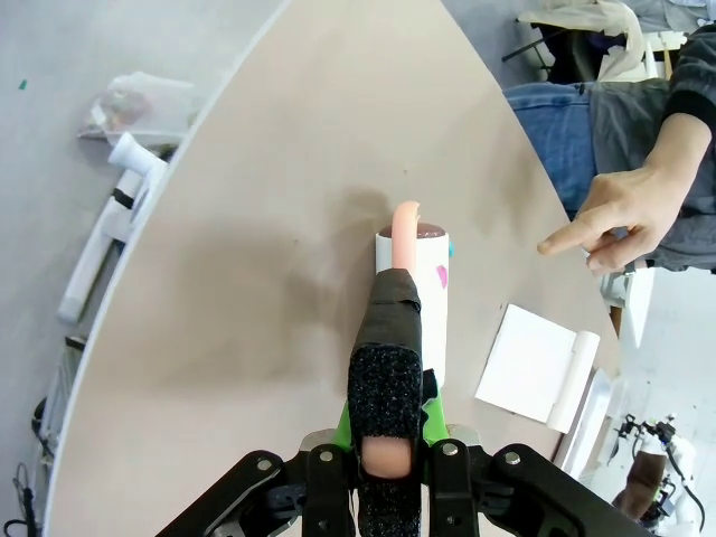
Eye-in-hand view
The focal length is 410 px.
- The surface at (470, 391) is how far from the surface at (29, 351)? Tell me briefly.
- 95.1 cm or so.
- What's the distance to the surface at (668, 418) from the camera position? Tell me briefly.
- Estimated at 150.8 cm.
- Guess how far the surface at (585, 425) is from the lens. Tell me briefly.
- The depth is 81.9 cm.
